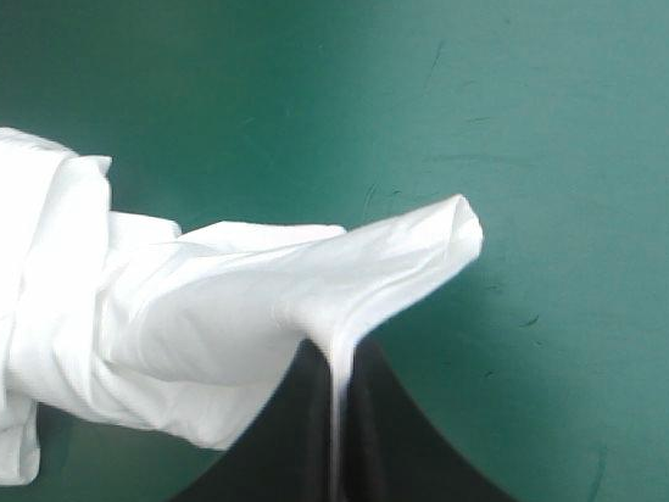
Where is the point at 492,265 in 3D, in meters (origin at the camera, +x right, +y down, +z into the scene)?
(0.077, 0.007, 0.293)

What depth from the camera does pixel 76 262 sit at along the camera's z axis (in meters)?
0.285

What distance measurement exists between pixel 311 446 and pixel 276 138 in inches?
10.49

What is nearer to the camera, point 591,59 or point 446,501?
point 446,501

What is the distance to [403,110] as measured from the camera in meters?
0.316

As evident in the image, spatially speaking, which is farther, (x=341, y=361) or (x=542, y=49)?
(x=542, y=49)

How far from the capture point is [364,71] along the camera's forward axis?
0.324 m

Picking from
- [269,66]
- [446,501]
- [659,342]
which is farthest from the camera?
[269,66]

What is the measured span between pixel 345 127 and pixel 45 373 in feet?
0.618

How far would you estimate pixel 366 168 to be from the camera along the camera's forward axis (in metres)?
0.316

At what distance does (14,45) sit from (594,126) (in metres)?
0.351

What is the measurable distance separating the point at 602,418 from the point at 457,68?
0.597ft

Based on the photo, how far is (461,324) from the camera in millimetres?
292

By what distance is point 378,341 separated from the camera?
301 millimetres

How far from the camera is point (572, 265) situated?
284mm

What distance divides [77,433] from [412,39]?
0.920 ft

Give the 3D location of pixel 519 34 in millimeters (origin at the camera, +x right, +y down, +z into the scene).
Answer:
(95, -111, 307)

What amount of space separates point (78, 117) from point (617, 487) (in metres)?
0.346

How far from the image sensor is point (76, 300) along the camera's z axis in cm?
27.9

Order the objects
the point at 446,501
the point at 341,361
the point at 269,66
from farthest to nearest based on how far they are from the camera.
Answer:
the point at 269,66 > the point at 341,361 > the point at 446,501

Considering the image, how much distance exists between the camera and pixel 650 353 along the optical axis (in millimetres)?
271

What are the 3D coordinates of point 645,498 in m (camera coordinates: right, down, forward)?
(0.132, 0.105, 0.263)

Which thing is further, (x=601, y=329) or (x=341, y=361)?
(x=601, y=329)
